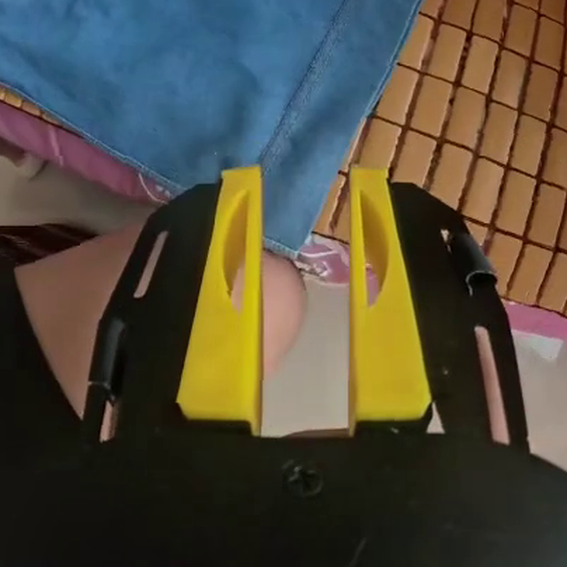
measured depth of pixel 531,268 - 23.1 centimeters.
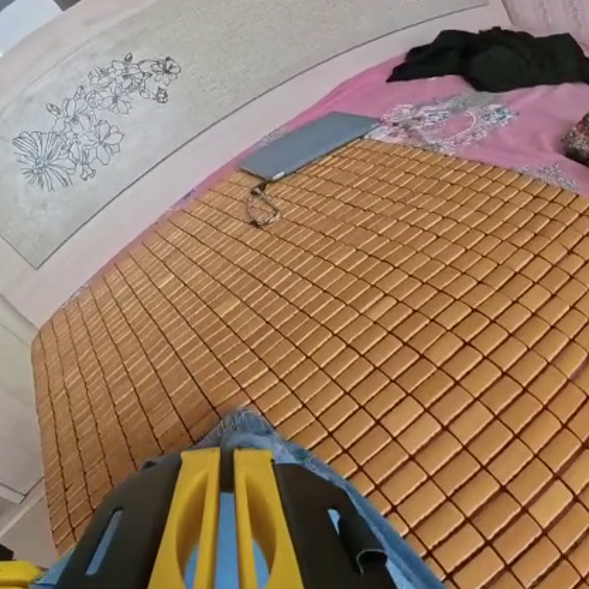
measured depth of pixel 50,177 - 80.9 centimeters.
